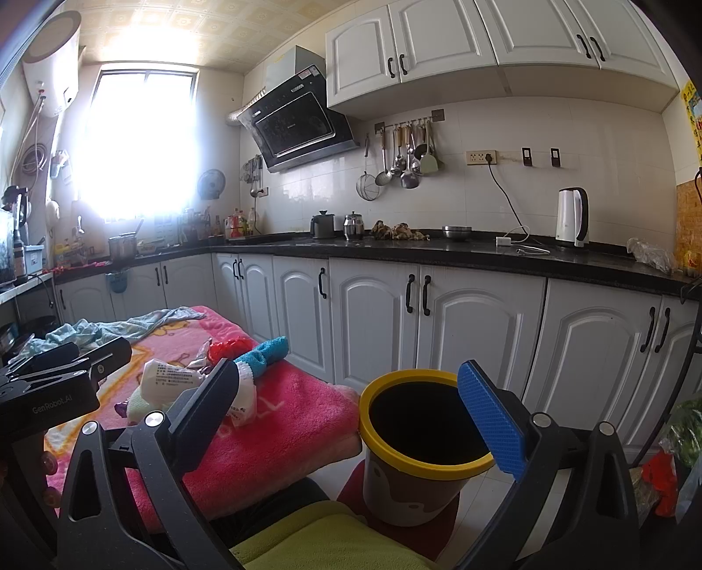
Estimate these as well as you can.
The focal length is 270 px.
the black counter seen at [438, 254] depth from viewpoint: 75.5 centimetres
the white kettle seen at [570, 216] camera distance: 73.1 centimetres
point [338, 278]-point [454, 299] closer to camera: point [454, 299]
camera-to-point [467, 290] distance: 73.0 centimetres
